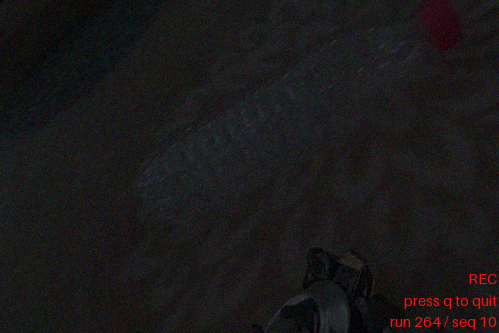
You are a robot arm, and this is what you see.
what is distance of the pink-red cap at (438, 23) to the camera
296 millimetres
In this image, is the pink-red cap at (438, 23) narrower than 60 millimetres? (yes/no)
yes
